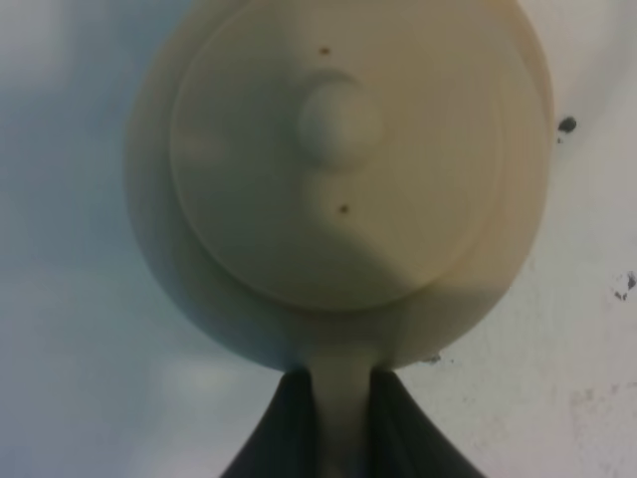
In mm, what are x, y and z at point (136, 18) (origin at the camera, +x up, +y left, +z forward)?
(69, 58, 188)

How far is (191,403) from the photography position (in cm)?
19.2

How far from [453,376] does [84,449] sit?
0.119m

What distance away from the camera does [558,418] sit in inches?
8.03

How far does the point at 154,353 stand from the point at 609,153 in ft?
0.535

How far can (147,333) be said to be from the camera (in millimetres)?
190

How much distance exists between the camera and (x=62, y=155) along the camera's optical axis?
0.186 m

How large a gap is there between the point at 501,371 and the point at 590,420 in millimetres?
35

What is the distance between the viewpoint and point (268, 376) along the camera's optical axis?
0.637 ft

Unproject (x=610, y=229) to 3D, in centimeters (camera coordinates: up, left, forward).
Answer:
(0.4, -9.7, 20.5)

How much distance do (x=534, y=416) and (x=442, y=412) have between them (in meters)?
0.031

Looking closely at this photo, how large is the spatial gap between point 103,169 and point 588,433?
0.592 feet

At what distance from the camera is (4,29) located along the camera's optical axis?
184mm

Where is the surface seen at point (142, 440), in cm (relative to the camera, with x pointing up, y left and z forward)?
(-6.2, 5.7, 19.0)

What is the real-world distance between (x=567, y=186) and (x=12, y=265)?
7.05 inches

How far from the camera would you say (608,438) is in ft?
0.675

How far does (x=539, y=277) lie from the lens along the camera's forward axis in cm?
20.3

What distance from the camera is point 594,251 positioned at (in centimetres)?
20.5
